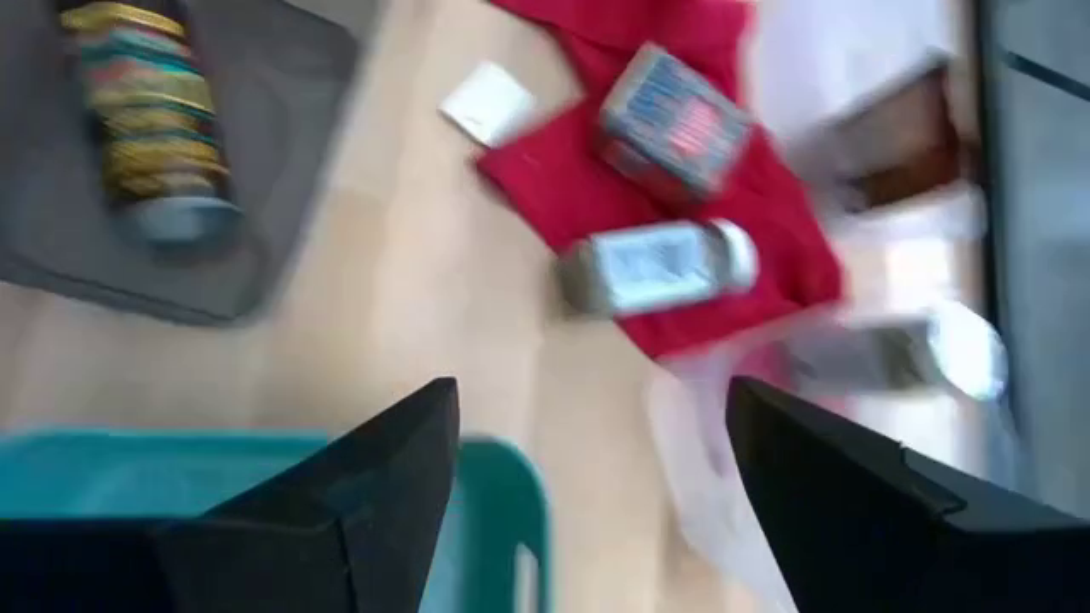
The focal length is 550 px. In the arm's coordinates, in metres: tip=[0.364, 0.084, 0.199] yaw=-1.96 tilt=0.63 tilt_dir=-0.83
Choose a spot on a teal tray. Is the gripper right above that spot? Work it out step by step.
Teal tray: at (111, 474)
Where the gripper would land: (450, 414)
Offset right in the picture ≈ -0.151 m
Offset up in the picture ≈ -0.029 m
Picture right, in the arm's axes = (cos(yaw), sin(yaw)) = (cos(-1.96), sin(-1.96)) = (-0.379, -0.925)
Picture up, in the arm's axes = (-sin(yaw), cos(yaw)) = (0.925, -0.379)
Move = offset right · picture right + offset up · picture up = -0.151 · (-0.379, -0.925) + (-0.029) · (0.925, -0.379) = (0.030, 0.151) m
Target = tip + move = (0.364, 0.084) + (0.030, 0.151) = (0.394, 0.235) m
Length of the move = √(0.030² + 0.151²) = 0.154 m
Lined up (within 0.02 m)? 0.154 ≥ 0.02, so no
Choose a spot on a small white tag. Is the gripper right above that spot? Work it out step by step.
Small white tag: at (489, 103)
Where the gripper would land: (450, 414)
Offset right in the picture ≈ 0.015 m
Offset up in the picture ≈ 0.187 m
Picture right, in the arm's axes = (cos(yaw), sin(yaw)) = (cos(-1.96), sin(-1.96)) = (-0.379, -0.925)
Picture up, in the arm's axes = (-sin(yaw), cos(yaw)) = (0.925, -0.379)
Move = offset right · picture right + offset up · picture up = 0.015 · (-0.379, -0.925) + 0.187 · (0.925, -0.379) = (0.167, -0.085) m
Target = tip + move = (0.364, 0.084) + (0.167, -0.085) = (0.531, -0.001) m
Length of the move = √(0.167² + (-0.085)²) = 0.187 m
Lined up (within 0.02 m)? 0.187 ≥ 0.02, so no
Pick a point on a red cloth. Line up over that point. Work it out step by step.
Red cloth: at (573, 196)
Where the gripper would land: (450, 414)
Offset right in the picture ≈ 0.069 m
Offset up in the picture ≈ 0.132 m
Picture right, in the arm's axes = (cos(yaw), sin(yaw)) = (cos(-1.96), sin(-1.96)) = (-0.379, -0.925)
Picture up, in the arm's axes = (-sin(yaw), cos(yaw)) = (0.925, -0.379)
Move = offset right · picture right + offset up · picture up = 0.069 · (-0.379, -0.925) + 0.132 · (0.925, -0.379) = (0.096, -0.114) m
Target = tip + move = (0.364, 0.084) + (0.096, -0.114) = (0.460, -0.030) m
Length of the move = √(0.096² + (-0.114)²) = 0.149 m
Lined up before moving (within 0.02 m)? 0.149 ≥ 0.02, so no
